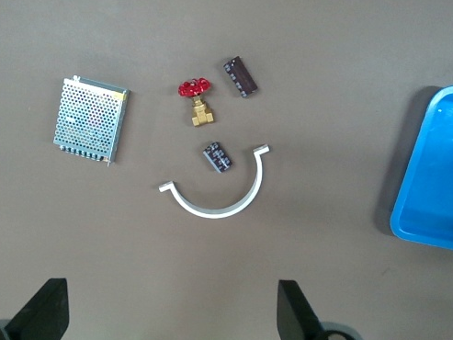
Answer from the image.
| small dark capacitor in view | yes |
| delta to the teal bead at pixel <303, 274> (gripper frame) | not in view |
| red handle (x, y) | <194, 86> |
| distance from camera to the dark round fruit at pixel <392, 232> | not in the image |
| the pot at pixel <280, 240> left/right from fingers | no pot visible |
